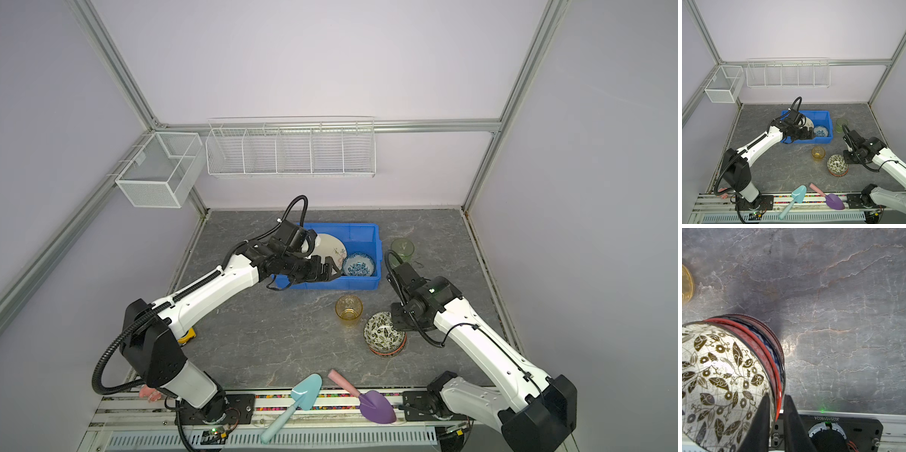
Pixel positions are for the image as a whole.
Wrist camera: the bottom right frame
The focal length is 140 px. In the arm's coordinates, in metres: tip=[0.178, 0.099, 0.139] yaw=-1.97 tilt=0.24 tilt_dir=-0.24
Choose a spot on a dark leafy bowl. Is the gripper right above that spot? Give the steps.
Dark leafy bowl: at (714, 376)
Going straight down, the gripper lands at: (775, 389)
Offset right in the image ≈ -0.072 m
Offset up in the image ≈ -0.023 m, ignoring height (the point only appears above the landing spot because of the viewpoint)
Image right, in the arm's axes = (cos(yaw), sin(yaw)) = (cos(-1.97), sin(-1.97)) = (-0.389, -0.921)
Image up, in the arm's axes = (-sin(yaw), cos(yaw)) = (0.921, -0.389)
Move = offset right × image right + offset up × image up = -0.072 × (-0.389, -0.921) + (-0.023) × (0.921, -0.389) = (0.007, 0.075) m
New position = tip + move = (0.178, 0.099) + (0.007, 0.075) = (0.185, 0.174) m
Distance to move = √(0.007² + 0.075²) = 0.075 m
Lined up (within 0.02 m)? 0.075 ≥ 0.02, so no
